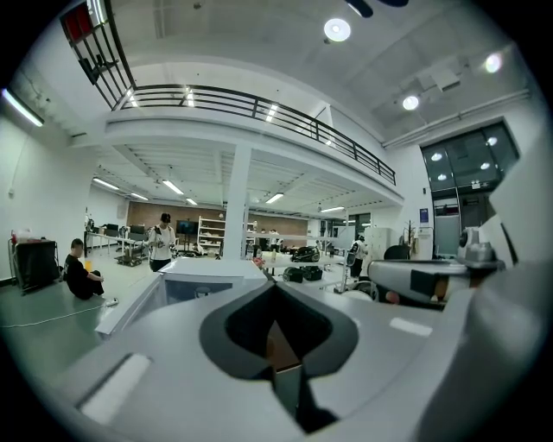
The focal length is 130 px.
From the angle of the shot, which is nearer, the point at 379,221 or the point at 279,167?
the point at 279,167

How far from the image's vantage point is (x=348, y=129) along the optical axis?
2.934 meters

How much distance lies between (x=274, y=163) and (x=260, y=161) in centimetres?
27.6

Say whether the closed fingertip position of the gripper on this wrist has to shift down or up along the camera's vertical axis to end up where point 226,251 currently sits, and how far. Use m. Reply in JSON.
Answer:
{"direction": "down", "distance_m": 0.262}

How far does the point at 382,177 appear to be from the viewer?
265.3 centimetres

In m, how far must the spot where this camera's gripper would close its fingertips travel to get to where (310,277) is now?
2.198

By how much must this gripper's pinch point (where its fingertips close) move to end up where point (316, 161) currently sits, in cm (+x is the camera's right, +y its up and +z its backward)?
(67.0, 100.3, -181.2)

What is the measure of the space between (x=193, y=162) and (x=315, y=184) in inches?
117.25

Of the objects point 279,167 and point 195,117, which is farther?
point 279,167

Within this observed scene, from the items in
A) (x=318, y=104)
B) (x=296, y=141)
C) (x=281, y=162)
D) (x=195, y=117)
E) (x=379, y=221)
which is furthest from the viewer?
(x=379, y=221)

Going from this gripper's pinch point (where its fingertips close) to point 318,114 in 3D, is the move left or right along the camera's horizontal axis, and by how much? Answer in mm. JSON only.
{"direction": "right", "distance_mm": 1319}

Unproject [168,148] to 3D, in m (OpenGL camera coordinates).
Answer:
(-2.002, 1.382, -1.896)

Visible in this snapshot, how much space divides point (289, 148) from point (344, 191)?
8.241 ft

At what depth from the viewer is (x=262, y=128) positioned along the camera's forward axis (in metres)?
1.471

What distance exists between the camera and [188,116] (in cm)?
111.8

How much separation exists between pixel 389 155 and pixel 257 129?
5.302 metres

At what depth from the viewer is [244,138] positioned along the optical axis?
56.39 inches

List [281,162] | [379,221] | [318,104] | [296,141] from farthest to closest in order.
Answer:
[379,221] → [318,104] → [281,162] → [296,141]

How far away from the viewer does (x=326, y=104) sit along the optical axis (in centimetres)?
283.9

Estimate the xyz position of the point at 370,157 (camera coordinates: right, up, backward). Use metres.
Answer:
(2.779, 1.823, -3.063)

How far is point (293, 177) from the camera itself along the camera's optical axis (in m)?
3.012

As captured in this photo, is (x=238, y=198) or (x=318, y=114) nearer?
(x=238, y=198)

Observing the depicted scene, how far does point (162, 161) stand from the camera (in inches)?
91.40

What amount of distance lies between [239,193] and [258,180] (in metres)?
2.111

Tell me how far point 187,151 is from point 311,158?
2273 mm

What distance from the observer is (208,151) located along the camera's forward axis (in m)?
2.126

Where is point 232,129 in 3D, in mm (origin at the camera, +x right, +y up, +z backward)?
(-522, 1126, -1390)
